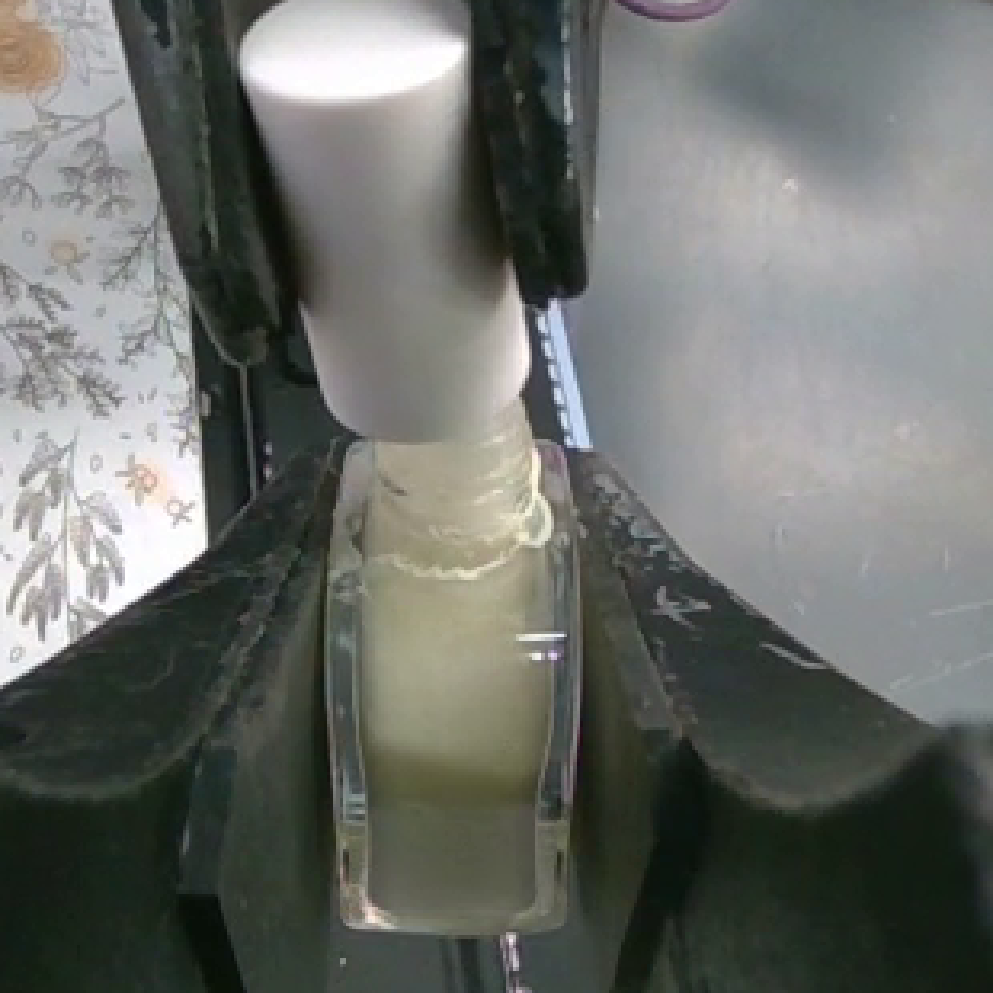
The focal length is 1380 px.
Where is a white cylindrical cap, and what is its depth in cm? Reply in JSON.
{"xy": [360, 49], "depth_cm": 8.7}
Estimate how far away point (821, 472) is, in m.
0.58
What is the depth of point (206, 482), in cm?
47.8
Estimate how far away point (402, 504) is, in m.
0.11
